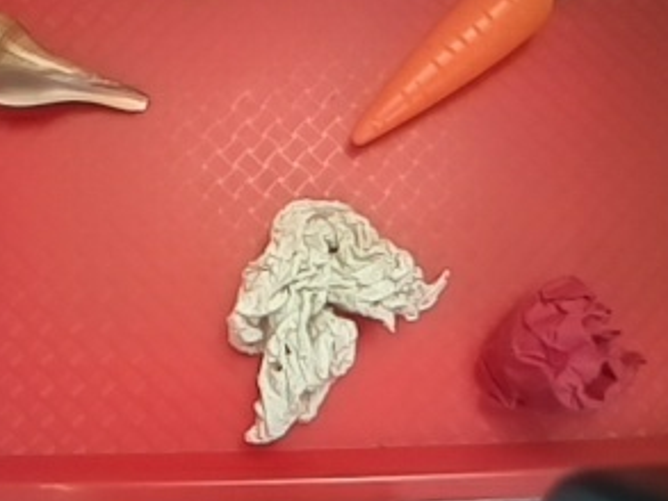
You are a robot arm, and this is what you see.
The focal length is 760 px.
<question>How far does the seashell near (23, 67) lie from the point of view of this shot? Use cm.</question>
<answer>26.6</answer>
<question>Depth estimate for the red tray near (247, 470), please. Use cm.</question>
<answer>26.3</answer>
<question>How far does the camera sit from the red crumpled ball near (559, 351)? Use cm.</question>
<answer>25.9</answer>
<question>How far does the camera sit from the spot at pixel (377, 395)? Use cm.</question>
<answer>28.2</answer>
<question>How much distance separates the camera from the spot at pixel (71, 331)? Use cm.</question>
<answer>27.3</answer>
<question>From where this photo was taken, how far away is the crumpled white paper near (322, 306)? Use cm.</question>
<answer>26.4</answer>
